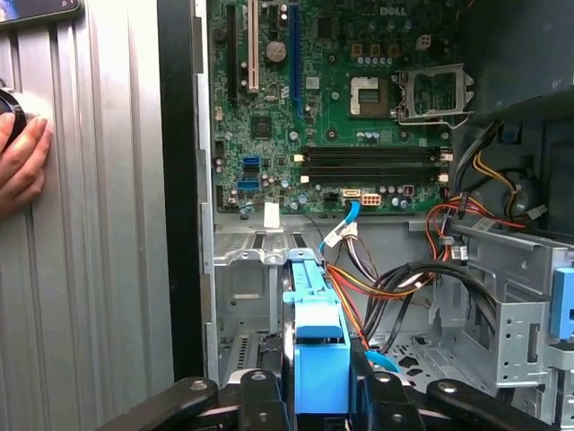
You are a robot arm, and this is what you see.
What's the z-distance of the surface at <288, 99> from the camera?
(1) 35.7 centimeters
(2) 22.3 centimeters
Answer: (1)
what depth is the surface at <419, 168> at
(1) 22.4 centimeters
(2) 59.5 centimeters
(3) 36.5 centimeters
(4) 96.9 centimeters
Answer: (3)
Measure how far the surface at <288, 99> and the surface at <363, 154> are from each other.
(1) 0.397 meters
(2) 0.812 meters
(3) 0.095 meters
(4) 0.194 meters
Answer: (3)
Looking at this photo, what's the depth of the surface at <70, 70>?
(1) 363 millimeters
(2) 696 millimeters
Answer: (1)
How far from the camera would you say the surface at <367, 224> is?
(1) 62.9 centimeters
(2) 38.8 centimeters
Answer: (2)
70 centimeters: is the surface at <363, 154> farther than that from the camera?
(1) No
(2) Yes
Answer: (1)
